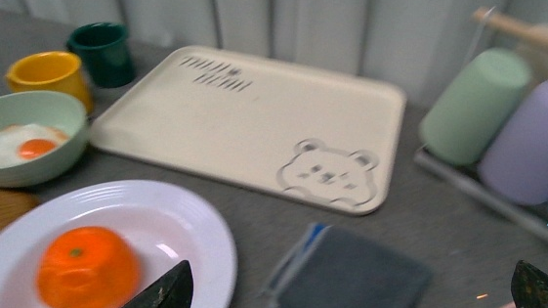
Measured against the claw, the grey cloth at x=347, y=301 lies right.
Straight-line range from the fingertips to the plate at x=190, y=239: thirty-one centimetres.
